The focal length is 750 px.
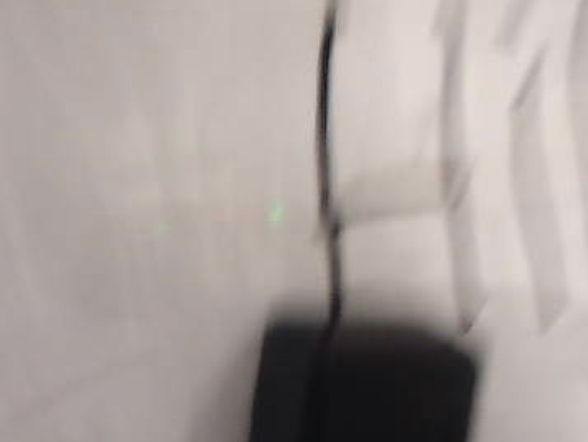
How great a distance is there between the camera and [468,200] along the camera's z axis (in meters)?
0.196

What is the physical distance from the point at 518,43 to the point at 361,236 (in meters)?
0.067

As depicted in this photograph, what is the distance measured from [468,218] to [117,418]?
3.90 inches

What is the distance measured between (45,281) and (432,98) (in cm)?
9.8

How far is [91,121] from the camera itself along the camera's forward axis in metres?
0.155

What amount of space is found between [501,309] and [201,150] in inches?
3.90

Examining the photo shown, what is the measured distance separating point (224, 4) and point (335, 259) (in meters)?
0.065

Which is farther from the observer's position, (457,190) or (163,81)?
(457,190)

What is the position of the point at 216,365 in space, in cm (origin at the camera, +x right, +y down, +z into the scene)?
(-1.8, 3.3, 17.8)

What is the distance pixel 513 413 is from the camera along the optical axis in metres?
0.220

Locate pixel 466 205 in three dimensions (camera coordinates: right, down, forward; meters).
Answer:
(0.046, -0.004, 0.196)

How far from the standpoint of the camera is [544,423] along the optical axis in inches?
8.88

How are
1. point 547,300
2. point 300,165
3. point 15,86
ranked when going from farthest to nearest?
point 547,300 > point 300,165 > point 15,86

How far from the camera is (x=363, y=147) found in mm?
180

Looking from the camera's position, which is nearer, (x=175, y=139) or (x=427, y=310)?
(x=175, y=139)

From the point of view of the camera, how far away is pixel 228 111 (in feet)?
0.542

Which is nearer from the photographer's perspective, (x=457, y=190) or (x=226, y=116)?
(x=226, y=116)

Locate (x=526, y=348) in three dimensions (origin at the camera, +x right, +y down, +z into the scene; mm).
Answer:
(69, 38, 216)

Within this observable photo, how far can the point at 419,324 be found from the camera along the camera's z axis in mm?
198

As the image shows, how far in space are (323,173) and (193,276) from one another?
38mm

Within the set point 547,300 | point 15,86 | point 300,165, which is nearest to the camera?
point 15,86

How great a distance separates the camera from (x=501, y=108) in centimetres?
19.4

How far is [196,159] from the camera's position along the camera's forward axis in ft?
0.541
